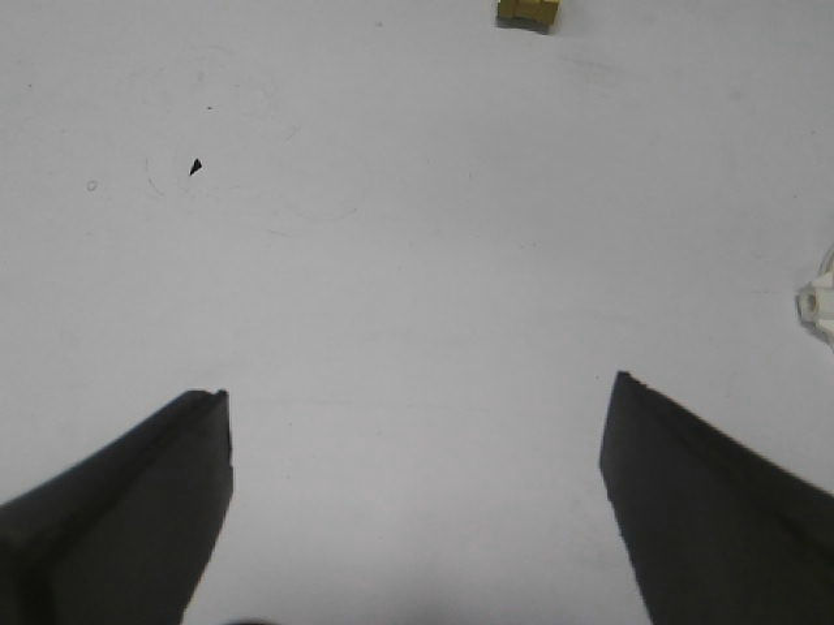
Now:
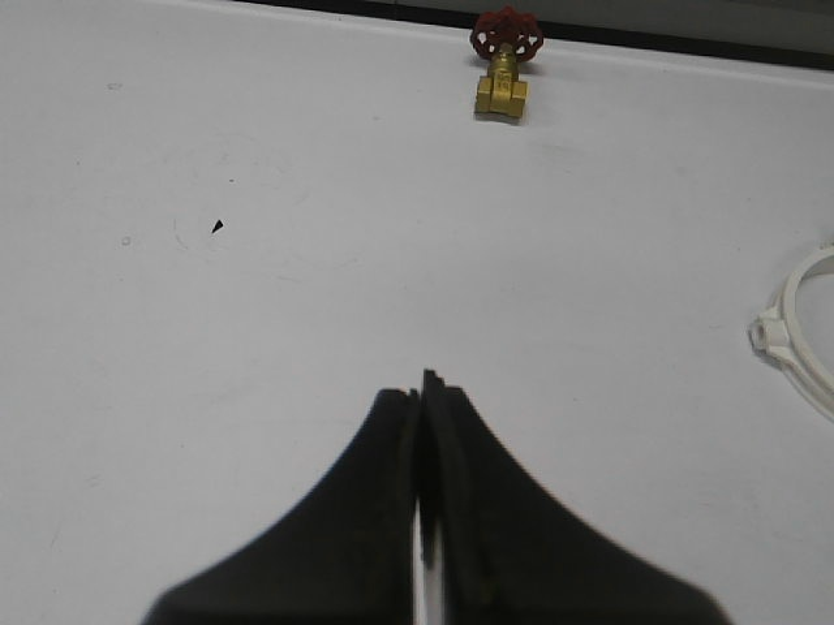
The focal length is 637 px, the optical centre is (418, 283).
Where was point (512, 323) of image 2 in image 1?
[532, 288]
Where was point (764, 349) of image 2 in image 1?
[813, 322]
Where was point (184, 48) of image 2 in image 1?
out of view
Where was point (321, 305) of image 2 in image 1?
[316, 265]
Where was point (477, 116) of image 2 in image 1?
[500, 23]
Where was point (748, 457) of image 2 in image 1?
[783, 446]
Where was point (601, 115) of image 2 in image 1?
[646, 21]
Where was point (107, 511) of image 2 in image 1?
hidden
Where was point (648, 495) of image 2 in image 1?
hidden
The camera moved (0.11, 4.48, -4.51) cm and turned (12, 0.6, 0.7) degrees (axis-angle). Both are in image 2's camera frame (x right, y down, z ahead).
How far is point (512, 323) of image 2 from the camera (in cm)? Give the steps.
Match in image 1: (532, 288)
Lens distortion: small
Without the rotation = (532, 288) rotated by (-12, -0.6, -0.7) degrees = (529, 422)
Disparity in y = 422 - 323 = 99 px
Pixels from centre = 422 - 283 = 139 px
Depth = (focal length * move down - pixels from centre * move ahead) / disparity = (637 * 4.48 - 139 * (-4.51)) / 99 = (2853.76 - (-626.89)) / 99 = 3480.65 / 99 = 35.2 cm
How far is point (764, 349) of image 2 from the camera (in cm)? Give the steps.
Match in image 1: (813, 322)
Lens distortion: small
Without the rotation = (813, 322) rotated by (-12, -0.6, -0.7) degrees = (819, 454)
Disparity in y = 454 - 349 = 105 px
Pixels from centre = 454 - 283 = 171 px
Depth = (focal length * move down - pixels from centre * move ahead) / disparity = (637 * 4.48 - 171 * (-4.51)) / 105 = (2853.76 - (-771.21)) / 105 = 3624.97 / 105 = 34.5 cm
